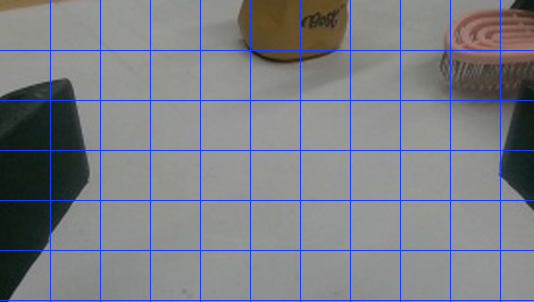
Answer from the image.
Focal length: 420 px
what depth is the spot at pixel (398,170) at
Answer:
Roughly 226mm from the viewpoint.
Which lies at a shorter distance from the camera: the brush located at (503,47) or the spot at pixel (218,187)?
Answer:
The spot at pixel (218,187) is nearer.
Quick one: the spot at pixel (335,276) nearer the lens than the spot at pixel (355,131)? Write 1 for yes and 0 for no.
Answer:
1
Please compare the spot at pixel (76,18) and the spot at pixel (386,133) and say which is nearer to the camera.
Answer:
Should be the spot at pixel (386,133).
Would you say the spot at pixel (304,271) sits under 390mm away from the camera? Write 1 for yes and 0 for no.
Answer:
1
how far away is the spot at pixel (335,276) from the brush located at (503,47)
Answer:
I'd say 194mm.
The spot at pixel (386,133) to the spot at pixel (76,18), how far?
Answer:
approx 274mm
